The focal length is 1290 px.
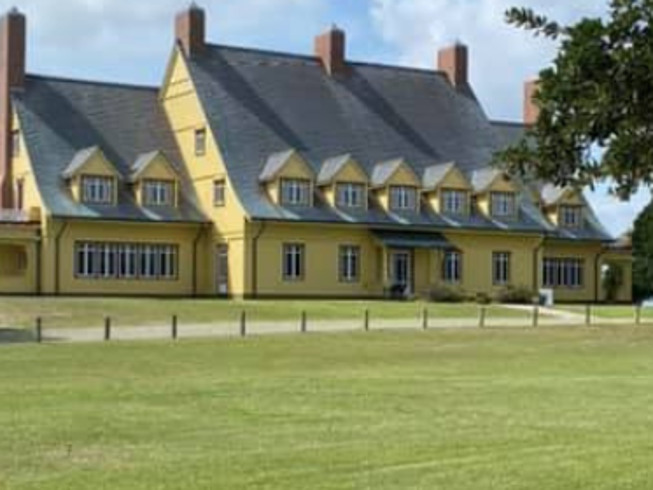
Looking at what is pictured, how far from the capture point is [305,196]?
60.3 metres

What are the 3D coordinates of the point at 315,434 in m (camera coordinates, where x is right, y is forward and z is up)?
(-0.12, 14.91, -2.19)

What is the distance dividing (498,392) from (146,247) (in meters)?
39.9

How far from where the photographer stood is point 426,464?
12.3 metres

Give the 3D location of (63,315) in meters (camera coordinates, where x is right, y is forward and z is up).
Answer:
(-8.52, 42.27, -2.31)

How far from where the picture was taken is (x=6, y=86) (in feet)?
199

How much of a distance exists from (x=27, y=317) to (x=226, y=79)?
24.6 meters

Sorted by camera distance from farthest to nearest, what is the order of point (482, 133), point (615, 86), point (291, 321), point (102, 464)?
point (482, 133) > point (291, 321) > point (102, 464) > point (615, 86)

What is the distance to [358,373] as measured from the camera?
1013 inches

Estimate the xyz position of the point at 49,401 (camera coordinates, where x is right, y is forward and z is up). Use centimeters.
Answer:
(-402, 1889, -228)

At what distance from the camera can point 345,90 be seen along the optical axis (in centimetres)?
6740

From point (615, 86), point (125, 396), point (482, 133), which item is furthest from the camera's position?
point (482, 133)

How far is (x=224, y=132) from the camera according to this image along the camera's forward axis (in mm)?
60650

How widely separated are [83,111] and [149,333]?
27.2m

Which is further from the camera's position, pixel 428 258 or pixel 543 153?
pixel 428 258

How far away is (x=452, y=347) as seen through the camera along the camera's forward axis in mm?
34032

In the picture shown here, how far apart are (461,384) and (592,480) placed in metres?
11.8

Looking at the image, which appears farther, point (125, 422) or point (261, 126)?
point (261, 126)

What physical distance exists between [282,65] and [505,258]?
1489 cm

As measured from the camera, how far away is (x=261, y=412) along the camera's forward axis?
17.7 metres

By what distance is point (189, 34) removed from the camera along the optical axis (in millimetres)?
63143

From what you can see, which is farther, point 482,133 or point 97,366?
point 482,133

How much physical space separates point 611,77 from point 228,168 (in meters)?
53.3
